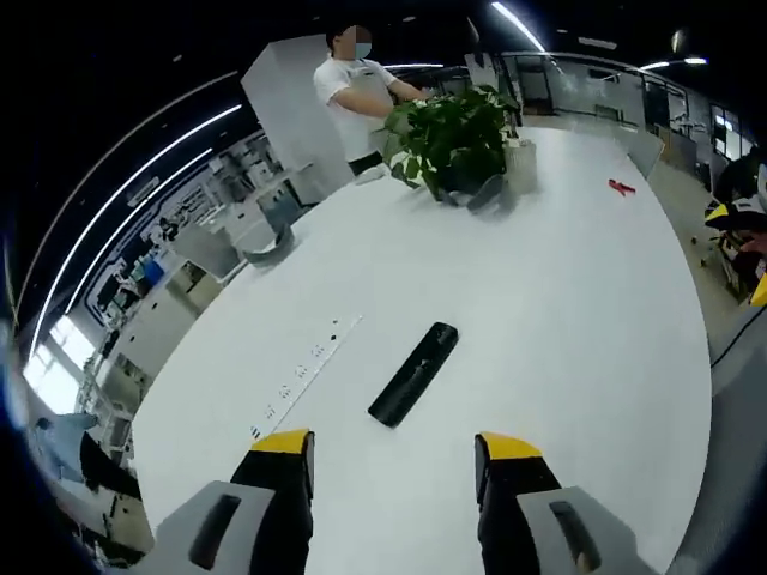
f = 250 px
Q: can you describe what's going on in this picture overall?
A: a gripper with yellow-tipped jaws is over a white table that has a long black object and a thin white strip with dark markings on it. farther back there's a leafy green plant and a small red item, with a person in a white t-shirt and face mask standing behind the table. the room around it has a dark ceiling with bright strip lights.
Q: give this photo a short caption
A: gripper over a white table with a plant
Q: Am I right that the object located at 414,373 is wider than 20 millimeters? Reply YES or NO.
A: YES
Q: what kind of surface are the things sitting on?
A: a smooth white tabletop
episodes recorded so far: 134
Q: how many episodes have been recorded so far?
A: 134 episodes
